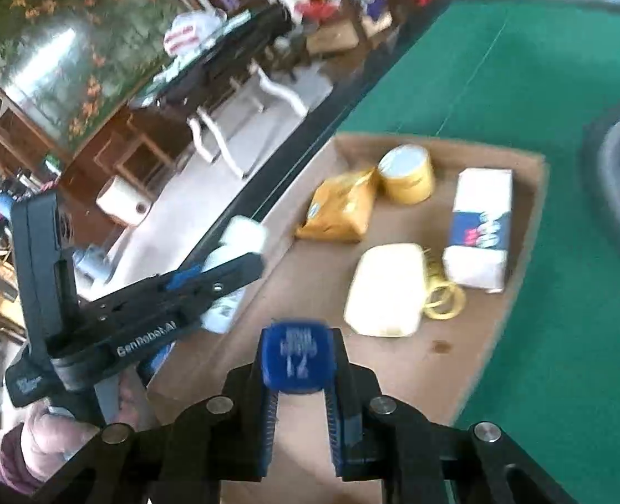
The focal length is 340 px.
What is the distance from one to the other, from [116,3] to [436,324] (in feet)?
9.962

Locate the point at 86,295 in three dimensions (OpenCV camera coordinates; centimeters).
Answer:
(-156.0, 30.4, 202.3)

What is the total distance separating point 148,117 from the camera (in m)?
2.148

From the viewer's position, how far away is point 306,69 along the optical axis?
2.306 metres

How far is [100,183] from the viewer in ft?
6.914

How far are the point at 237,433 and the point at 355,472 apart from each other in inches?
1.15

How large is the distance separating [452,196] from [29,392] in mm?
303

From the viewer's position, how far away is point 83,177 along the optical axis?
2022 mm

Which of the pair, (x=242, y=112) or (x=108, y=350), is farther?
(x=242, y=112)

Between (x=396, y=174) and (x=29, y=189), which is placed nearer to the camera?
(x=396, y=174)

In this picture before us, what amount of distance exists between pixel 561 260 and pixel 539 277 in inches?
0.85

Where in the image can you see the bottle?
[243, 235]

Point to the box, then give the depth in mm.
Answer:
(403, 362), 200 mm

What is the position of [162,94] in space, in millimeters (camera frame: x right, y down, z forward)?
(-629, -681, 1265)

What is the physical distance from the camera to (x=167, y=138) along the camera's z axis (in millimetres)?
2277

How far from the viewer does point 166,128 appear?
2248 millimetres

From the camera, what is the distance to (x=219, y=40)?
1317mm

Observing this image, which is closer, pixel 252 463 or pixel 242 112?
pixel 252 463

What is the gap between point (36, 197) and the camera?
0.118 m
